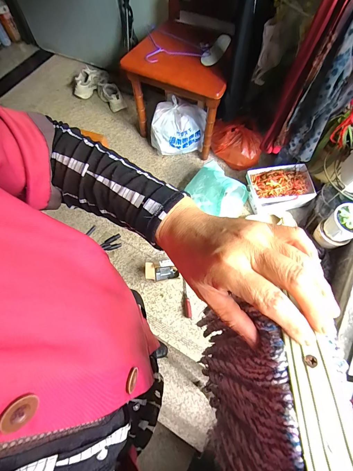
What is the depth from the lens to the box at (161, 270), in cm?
112.9
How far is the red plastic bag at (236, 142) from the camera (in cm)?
131.2
